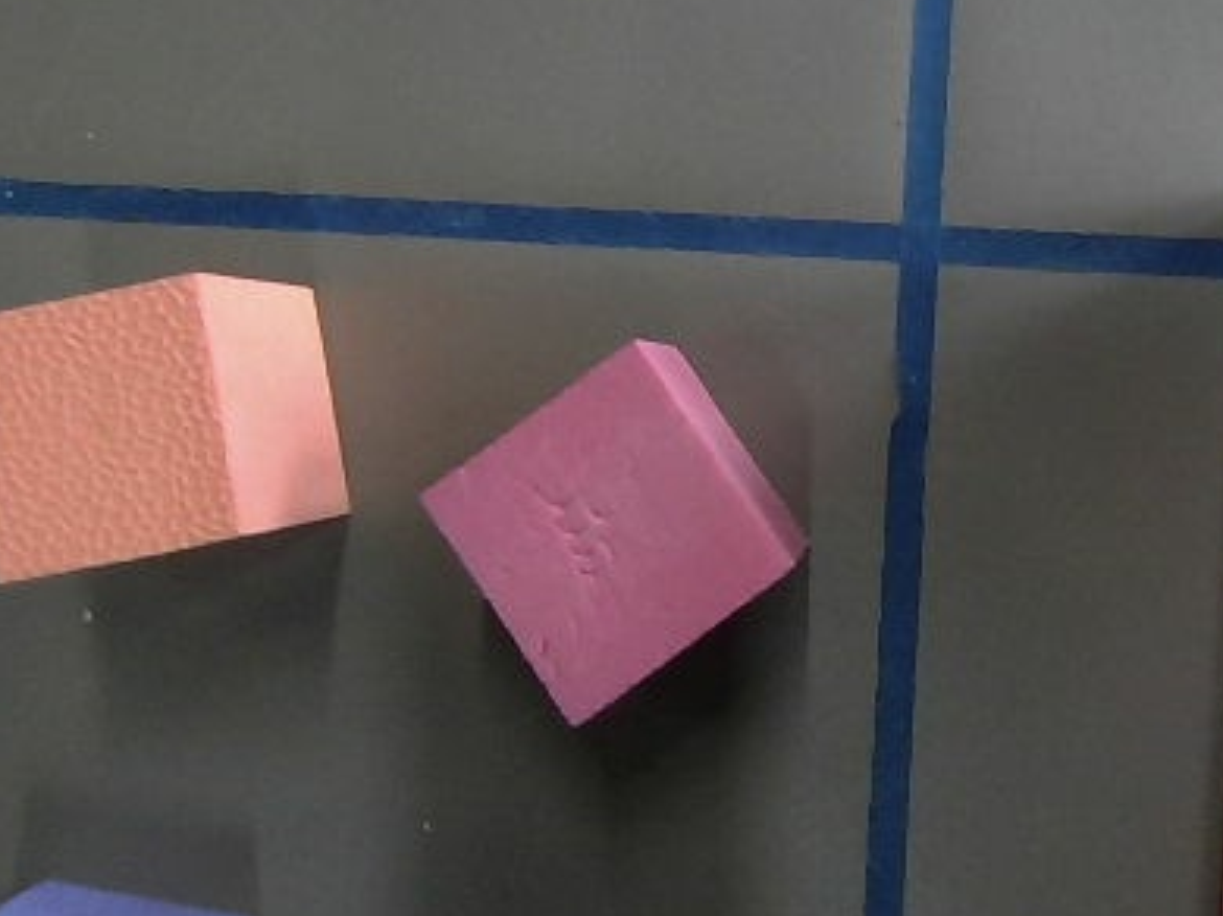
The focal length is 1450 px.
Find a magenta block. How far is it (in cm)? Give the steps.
Position in the image: (616, 522)
Edge pixels: (540, 412), (694, 638)
Size in the image = √((694 - 540)² + (638 - 412)²) = 273 px
Actual size ≈ 6.0 cm
Depth = focal length × actual size / size in the image = 1450 × 6.0 / 273 = 31.9 cm
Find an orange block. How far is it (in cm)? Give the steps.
Position in the image: (148, 418)
Edge pixels: (124, 289), (171, 551)
Size in the image = √((171 - 124)² + (551 - 289)²) = 266 px
Actual size ≈ 6.0 cm
Depth = focal length × actual size / size in the image = 1450 × 6.0 / 266 = 32.7 cm
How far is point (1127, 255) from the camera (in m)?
0.373
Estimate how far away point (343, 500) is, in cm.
38.0
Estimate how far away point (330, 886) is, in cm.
37.7
